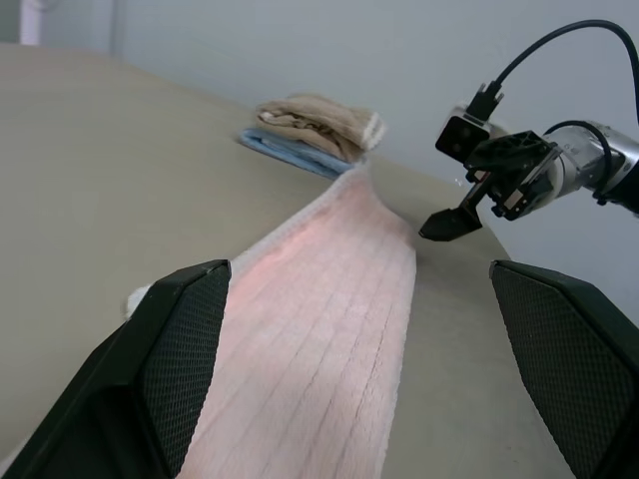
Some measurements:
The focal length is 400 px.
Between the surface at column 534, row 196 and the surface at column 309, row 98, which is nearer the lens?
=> The nearer one is the surface at column 534, row 196.
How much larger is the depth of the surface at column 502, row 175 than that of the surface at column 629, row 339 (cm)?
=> Looks like 25.5 centimeters.
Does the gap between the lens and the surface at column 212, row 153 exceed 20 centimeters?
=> yes
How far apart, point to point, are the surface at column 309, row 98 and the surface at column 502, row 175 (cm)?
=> 27.0 centimeters or so.
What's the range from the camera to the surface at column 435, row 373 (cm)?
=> Depth: 22.0 centimeters.
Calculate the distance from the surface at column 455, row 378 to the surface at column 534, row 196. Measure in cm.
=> About 17.4 centimeters, straight-line.
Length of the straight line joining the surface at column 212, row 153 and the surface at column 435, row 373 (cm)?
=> ~33.6 centimeters
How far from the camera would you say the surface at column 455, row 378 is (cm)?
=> It's 22.3 centimeters away.
